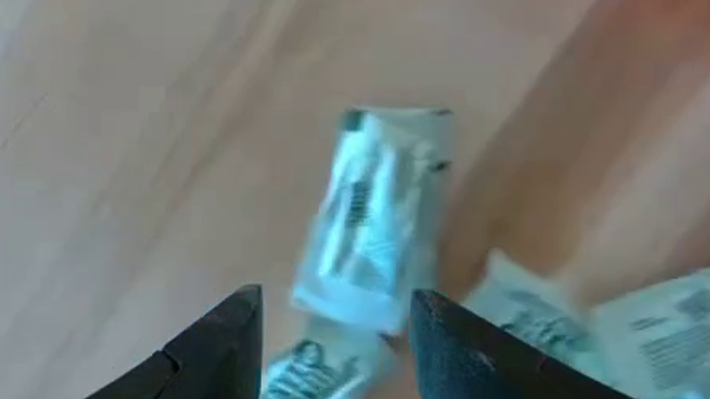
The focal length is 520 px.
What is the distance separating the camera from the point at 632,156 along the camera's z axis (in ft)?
0.57

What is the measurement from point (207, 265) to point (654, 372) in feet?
0.46

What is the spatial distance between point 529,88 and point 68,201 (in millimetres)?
146

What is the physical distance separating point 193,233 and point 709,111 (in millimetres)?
165

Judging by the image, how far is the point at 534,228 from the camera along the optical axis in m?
0.17

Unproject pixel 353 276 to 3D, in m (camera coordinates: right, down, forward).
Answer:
(-0.001, 0.023, 0.155)

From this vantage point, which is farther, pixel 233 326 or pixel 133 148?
pixel 133 148

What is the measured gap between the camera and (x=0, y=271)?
150mm

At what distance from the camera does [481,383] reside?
0.260ft

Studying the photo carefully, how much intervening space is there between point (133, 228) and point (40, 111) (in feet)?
0.15

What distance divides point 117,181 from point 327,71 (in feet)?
0.24

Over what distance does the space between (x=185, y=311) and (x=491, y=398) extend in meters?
0.11

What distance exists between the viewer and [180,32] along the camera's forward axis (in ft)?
0.49

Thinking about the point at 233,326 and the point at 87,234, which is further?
the point at 87,234

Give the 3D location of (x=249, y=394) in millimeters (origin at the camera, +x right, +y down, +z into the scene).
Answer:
(-19, 35, 90)

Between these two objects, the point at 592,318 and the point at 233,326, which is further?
the point at 592,318

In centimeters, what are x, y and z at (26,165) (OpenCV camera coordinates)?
(-10.0, -1.1, 14.8)

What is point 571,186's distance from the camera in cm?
17.2

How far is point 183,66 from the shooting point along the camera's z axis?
15.2 cm

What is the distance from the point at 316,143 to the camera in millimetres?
159

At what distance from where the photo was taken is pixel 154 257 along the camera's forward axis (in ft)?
0.51
